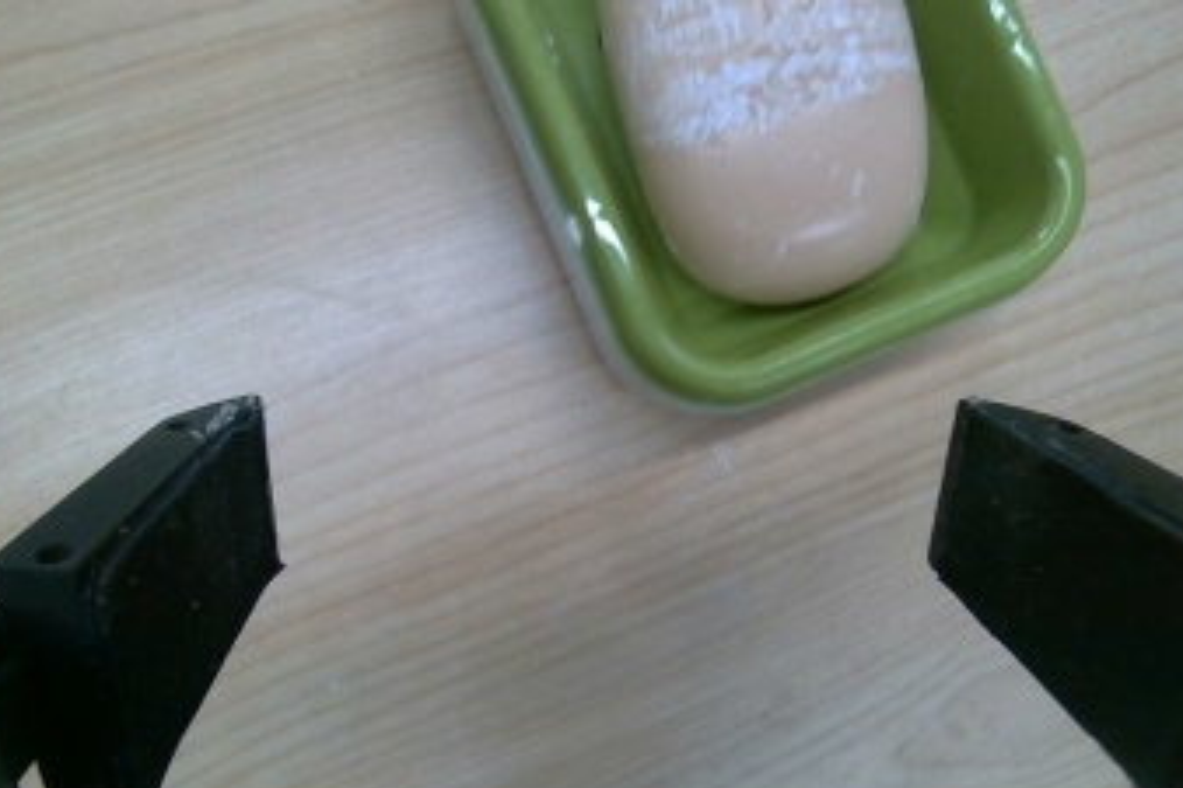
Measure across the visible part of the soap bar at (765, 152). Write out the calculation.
True span ≈ 5.4 cm
Edges: (635, 152), (925, 152)
Apparent span = 925 − 635 = 290 px
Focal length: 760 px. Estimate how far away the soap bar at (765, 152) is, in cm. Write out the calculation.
Depth = focal length × true span / apparent span = 760 × 5.4 / 290 = 14.2 cm
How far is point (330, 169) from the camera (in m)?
0.17
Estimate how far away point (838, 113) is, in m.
0.14
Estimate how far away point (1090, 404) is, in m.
0.17
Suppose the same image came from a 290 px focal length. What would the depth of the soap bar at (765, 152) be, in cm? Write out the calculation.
Depth = focal length × true span / apparent span = 290 × 5.4 / 290 = 5.4 cm
